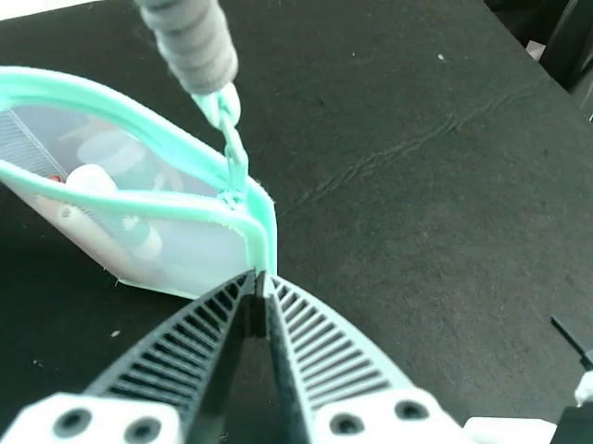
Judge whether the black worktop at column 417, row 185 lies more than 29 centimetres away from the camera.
yes
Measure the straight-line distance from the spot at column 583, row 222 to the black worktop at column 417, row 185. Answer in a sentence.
distance from the spot at column 583, row 222 to the black worktop at column 417, row 185 is roughly 19.7 centimetres
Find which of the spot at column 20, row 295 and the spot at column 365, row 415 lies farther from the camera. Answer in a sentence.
Between the spot at column 20, row 295 and the spot at column 365, row 415, the more distant from the lens is the spot at column 20, row 295.
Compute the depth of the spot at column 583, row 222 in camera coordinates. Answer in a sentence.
The z-distance from the camera to the spot at column 583, row 222 is 45.8 centimetres.
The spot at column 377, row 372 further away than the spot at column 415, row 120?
no
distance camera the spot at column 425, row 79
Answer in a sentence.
From the viewpoint of this photo, the spot at column 425, row 79 is 47.7 centimetres away.
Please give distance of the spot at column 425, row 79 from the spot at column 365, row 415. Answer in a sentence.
The segment joining the spot at column 425, row 79 and the spot at column 365, row 415 has a length of 46.8 centimetres.
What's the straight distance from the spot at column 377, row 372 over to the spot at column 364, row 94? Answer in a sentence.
Between the spot at column 377, row 372 and the spot at column 364, row 94, the distance is 39.8 centimetres.
